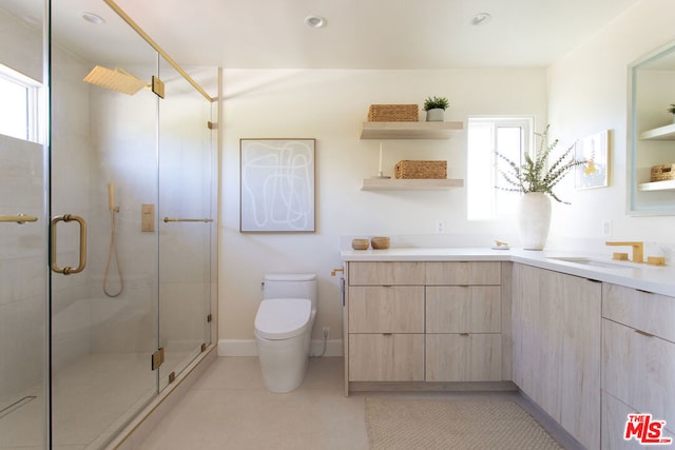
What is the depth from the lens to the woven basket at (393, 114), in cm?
214.6
